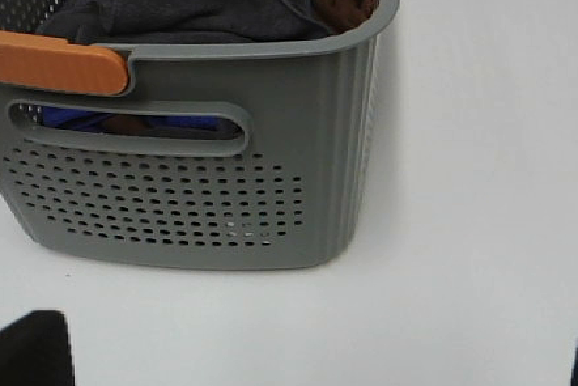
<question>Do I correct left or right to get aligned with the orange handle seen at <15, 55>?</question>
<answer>The answer is left.</answer>
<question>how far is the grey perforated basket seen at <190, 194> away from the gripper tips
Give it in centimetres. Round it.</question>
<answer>Looks like 26 cm.</answer>
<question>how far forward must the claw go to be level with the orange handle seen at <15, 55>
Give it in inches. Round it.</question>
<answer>7 in in the pointing direction.</answer>
